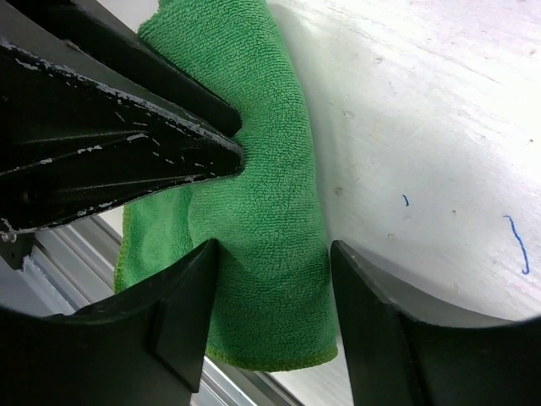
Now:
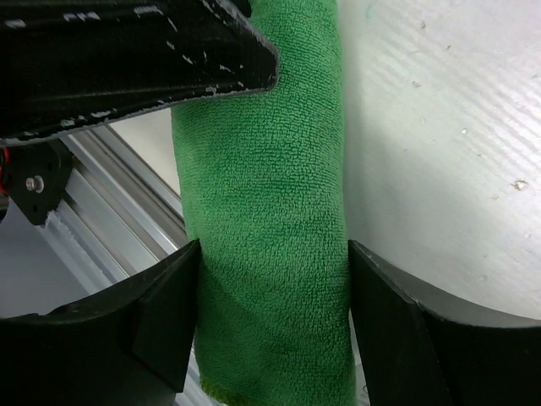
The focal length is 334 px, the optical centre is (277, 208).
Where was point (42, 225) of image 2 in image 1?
[21, 269]
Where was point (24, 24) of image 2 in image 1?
moved
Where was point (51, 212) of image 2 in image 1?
[26, 257]
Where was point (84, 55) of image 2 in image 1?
moved
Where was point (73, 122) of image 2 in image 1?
moved
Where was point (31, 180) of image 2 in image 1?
[5, 233]
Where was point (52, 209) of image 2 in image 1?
[27, 254]
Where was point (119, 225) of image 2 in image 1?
[78, 262]
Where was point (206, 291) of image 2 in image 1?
moved
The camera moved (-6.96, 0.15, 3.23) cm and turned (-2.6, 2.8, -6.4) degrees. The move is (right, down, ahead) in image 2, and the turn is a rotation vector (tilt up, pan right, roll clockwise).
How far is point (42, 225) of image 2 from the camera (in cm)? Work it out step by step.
Match in image 1: (21, 269)
Lens distortion: small
Without the rotation = (21, 269) rotated by (2.6, -2.8, 6.4) degrees = (-9, 225)
Parallax in x = -9 - 42 = -51 px
Pixels from centre = -9 - 277 = -286 px
Depth = (focal length × move right - pixels from centre × move ahead) / parallax = (334 × (-6.96) - (-286) × 3.23) / (-51) = (-2324.64 - (-923.78)) / (-51) = -1400.86 / (-51) = 27.5 cm
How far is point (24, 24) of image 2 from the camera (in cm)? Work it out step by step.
Match in image 1: it moved, so can't triangulate
Depth ≈ 6.9 cm
